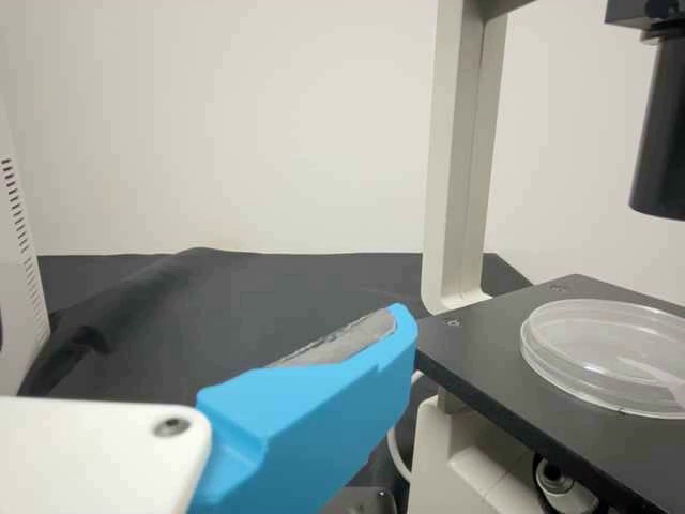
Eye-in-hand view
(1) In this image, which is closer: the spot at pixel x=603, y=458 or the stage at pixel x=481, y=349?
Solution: the spot at pixel x=603, y=458
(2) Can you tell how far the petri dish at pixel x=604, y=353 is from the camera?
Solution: 21.6 cm
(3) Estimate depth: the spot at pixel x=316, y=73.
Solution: 70.2 cm
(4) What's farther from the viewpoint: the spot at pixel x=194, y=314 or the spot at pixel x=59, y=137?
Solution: the spot at pixel x=59, y=137
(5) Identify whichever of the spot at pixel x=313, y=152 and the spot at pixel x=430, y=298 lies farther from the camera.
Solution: the spot at pixel x=313, y=152
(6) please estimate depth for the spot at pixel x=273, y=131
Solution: 73.3 cm
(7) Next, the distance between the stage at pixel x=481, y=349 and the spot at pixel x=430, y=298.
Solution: 8.3 cm
